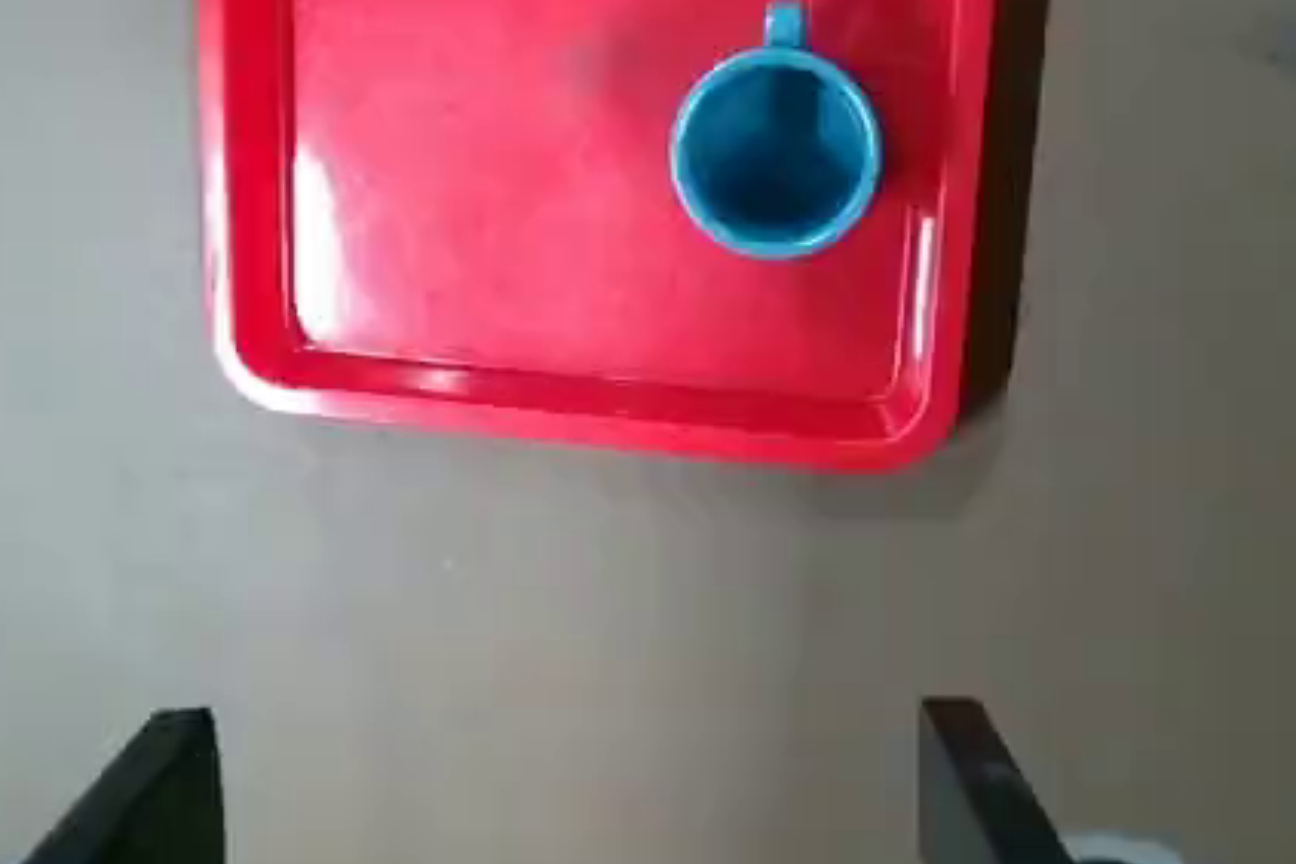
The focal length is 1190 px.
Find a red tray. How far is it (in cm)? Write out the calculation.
Location: (427, 258)
Endpoints: (200, 133), (1034, 133)
Size in the image = 1034 − 200 = 834 px
Actual size ≈ 35.7 cm
Depth = focal length × actual size ÷ size in the image = 1190 × 35.7 ÷ 834 = 50.9 cm
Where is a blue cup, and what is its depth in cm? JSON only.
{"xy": [773, 151], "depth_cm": 49.5}
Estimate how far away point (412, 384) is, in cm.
53.7
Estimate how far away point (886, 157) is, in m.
0.49
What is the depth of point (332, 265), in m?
0.55
